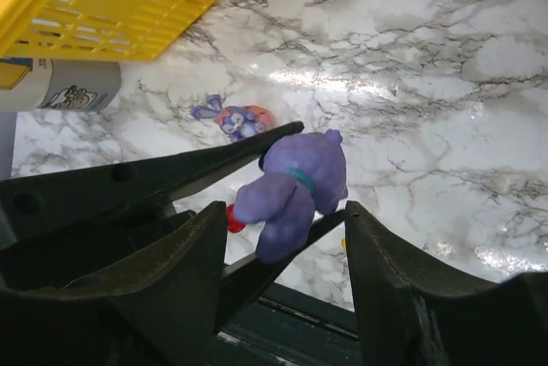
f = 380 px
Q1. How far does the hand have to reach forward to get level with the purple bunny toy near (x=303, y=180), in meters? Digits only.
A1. 0.009

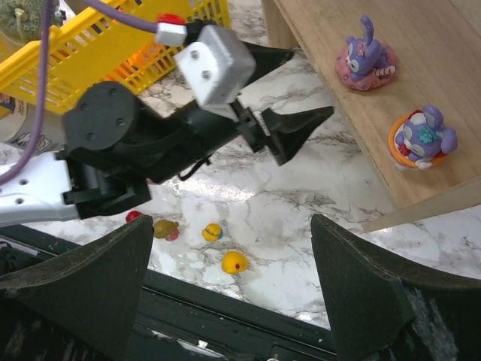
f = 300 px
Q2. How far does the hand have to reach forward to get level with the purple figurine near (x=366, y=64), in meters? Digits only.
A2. 0.193

